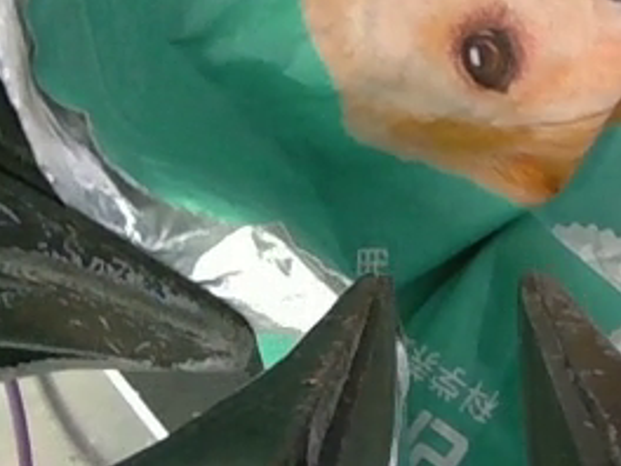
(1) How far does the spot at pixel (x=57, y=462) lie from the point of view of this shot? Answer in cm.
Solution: 59.8
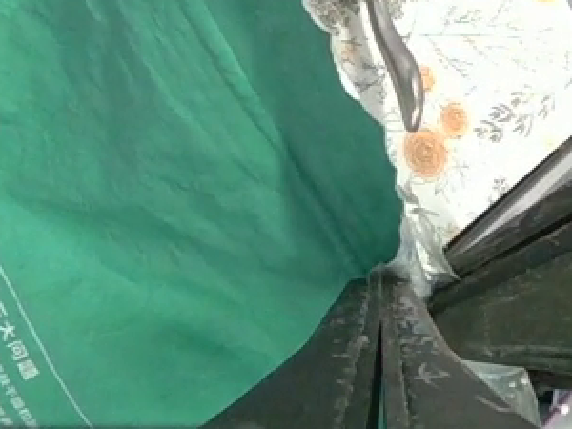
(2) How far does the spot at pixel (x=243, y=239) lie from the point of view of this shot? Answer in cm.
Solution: 16.4
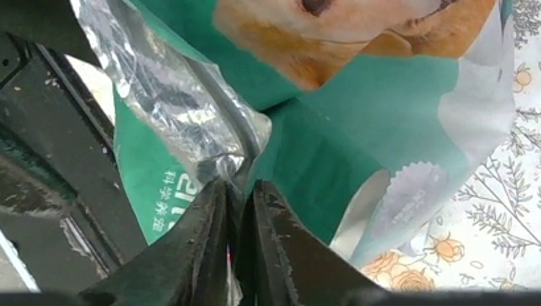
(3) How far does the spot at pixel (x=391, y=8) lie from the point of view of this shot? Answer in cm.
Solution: 18.7
